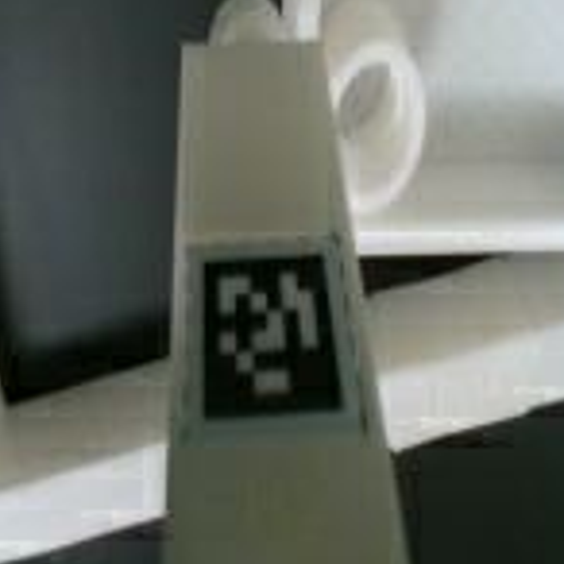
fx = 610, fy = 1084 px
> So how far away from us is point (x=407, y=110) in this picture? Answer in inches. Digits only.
7.9
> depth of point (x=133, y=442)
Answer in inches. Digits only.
8.9
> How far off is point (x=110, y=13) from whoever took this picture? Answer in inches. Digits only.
7.9
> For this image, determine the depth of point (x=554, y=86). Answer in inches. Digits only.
9.0
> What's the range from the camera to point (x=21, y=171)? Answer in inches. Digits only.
8.4
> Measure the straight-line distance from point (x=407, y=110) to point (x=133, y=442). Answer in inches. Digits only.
4.7
